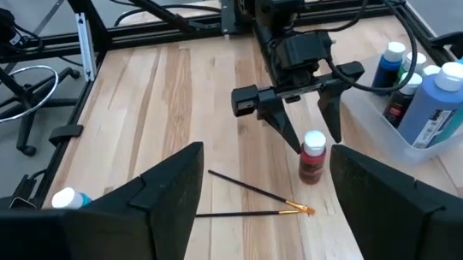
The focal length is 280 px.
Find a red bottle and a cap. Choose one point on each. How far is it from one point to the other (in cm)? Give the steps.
Red bottle: at (313, 147), depth ≈ 34.7 cm
Cap: at (454, 74), depth ≈ 31.0 cm
Offset in the image plane ≈ 17.3 cm
Depth offset = 34.7 - 31.0 = 3.7 cm
Straight-line distance = √(offset in the image plane² + depth offset²) = √(17.3² + 3.7²) = 17.7 cm
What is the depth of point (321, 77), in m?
0.381
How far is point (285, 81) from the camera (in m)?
0.365
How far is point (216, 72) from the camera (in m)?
0.604
